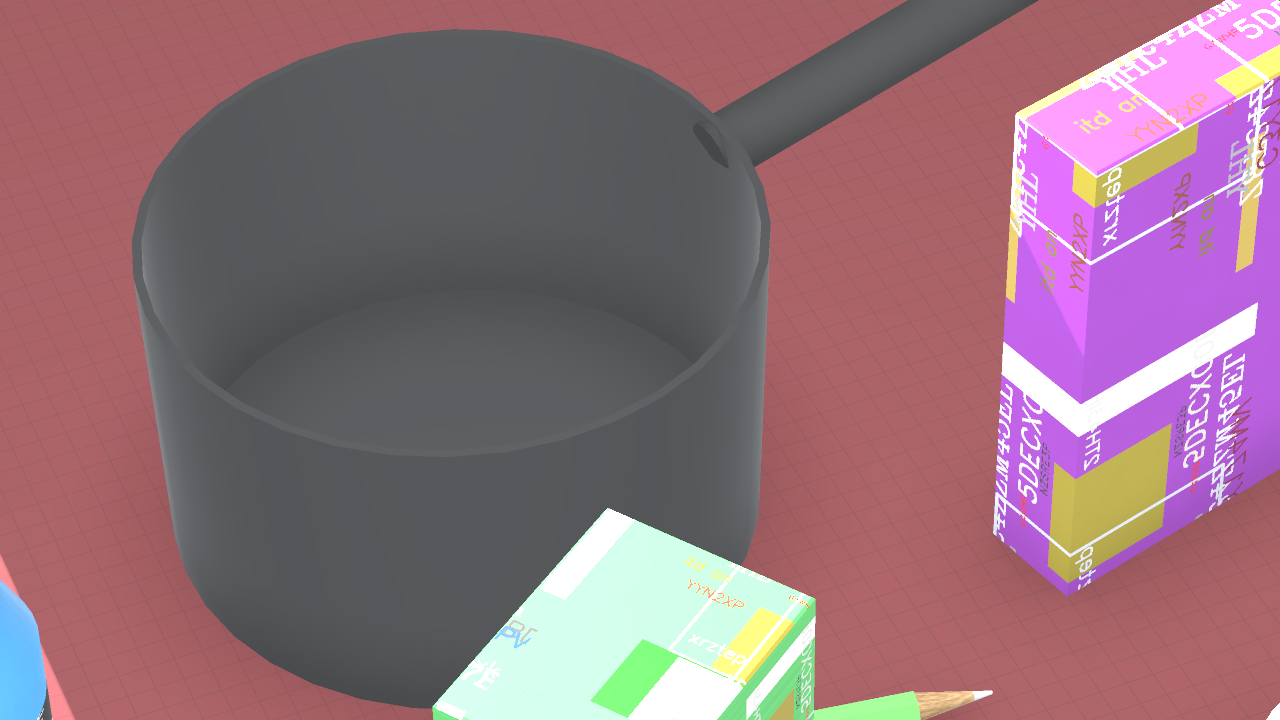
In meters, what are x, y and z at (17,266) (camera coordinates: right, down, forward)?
(-0.217, -0.033, 1.598)

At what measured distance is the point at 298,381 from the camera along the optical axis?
1548mm

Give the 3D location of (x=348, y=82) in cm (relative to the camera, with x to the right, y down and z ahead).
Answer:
(-9.6, -9.1, 151.0)

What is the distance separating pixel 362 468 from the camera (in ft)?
4.50

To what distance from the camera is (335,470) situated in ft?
4.51

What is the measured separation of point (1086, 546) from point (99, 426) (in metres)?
0.34

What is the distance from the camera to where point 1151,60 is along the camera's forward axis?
4.553ft

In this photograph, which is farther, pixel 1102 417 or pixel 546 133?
pixel 546 133

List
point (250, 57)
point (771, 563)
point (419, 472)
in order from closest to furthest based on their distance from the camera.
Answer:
1. point (419, 472)
2. point (771, 563)
3. point (250, 57)

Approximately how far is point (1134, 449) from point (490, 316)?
0.799ft

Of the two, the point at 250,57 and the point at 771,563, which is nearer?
the point at 771,563

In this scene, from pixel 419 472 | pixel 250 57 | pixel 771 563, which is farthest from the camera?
pixel 250 57

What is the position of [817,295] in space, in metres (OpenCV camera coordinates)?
(0.061, -0.022, 1.581)

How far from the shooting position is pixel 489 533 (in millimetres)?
1388

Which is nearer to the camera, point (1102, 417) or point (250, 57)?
point (1102, 417)

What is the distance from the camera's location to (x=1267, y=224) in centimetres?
142.6

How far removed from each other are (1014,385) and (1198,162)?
0.10 meters

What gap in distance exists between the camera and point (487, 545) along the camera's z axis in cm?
139.2

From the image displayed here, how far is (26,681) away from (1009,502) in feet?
1.16

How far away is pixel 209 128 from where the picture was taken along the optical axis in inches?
58.19

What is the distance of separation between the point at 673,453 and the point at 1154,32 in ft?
1.19

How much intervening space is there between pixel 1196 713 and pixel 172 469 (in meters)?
0.33

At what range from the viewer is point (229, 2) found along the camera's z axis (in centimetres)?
170.2
